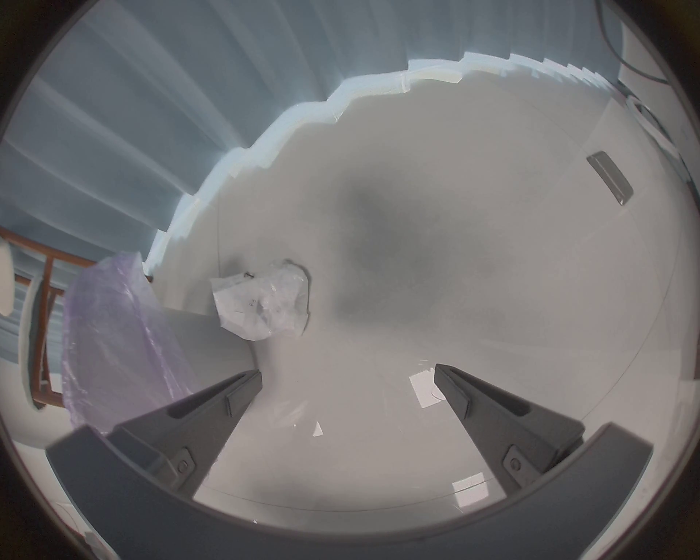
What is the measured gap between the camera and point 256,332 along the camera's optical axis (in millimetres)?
209

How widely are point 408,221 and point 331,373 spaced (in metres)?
0.219

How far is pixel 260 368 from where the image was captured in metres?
0.254

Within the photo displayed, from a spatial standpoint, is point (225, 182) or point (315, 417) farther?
point (225, 182)

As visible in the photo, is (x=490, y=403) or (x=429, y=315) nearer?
(x=490, y=403)

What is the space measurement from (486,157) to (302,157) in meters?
0.338

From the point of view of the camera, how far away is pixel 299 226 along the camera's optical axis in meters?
0.292

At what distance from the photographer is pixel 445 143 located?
246mm

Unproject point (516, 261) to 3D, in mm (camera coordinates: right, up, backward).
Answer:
(202, 23, -180)

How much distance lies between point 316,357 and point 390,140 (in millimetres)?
366

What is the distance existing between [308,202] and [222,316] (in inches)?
8.68

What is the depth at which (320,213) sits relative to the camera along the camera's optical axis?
0.286 m

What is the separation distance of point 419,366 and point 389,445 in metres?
0.105

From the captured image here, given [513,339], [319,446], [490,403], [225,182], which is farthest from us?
[225,182]

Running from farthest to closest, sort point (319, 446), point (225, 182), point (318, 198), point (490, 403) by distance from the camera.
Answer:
1. point (225, 182)
2. point (318, 198)
3. point (319, 446)
4. point (490, 403)

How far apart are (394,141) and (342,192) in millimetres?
136

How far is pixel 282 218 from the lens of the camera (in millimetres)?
311

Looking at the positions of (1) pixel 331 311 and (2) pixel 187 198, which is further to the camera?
(2) pixel 187 198

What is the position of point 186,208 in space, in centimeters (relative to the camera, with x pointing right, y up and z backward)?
(-52.2, 22.8, -46.1)

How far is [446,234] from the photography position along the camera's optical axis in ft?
0.710

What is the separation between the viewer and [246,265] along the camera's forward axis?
0.312 m

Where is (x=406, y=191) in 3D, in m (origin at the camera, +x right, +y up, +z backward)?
(0.080, 0.126, -0.248)

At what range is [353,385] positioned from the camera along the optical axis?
20.8 cm
